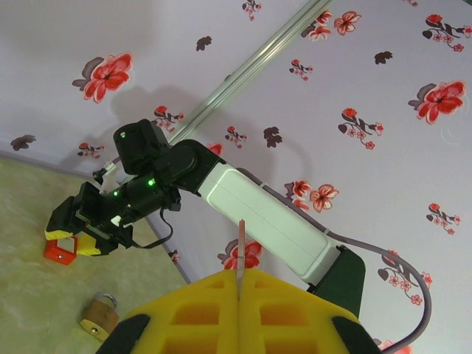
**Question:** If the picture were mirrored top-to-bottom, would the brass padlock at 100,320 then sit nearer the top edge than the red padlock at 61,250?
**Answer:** Yes.

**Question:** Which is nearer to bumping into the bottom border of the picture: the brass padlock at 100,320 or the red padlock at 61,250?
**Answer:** The brass padlock.

